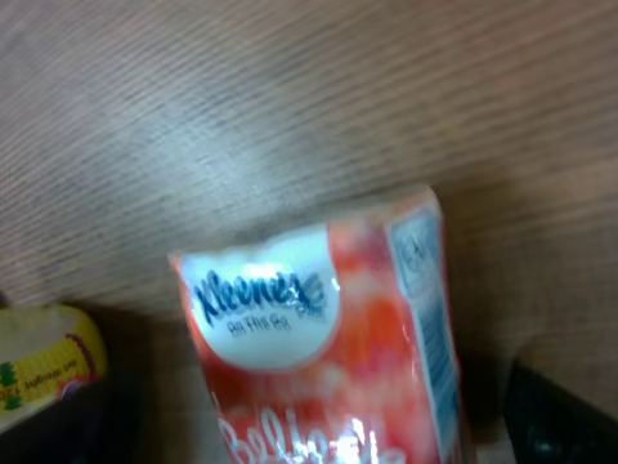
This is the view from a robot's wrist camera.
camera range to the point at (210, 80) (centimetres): 11
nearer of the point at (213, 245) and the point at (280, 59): point at (280, 59)
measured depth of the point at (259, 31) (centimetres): 10
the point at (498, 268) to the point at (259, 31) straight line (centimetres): 8
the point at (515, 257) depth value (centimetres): 9
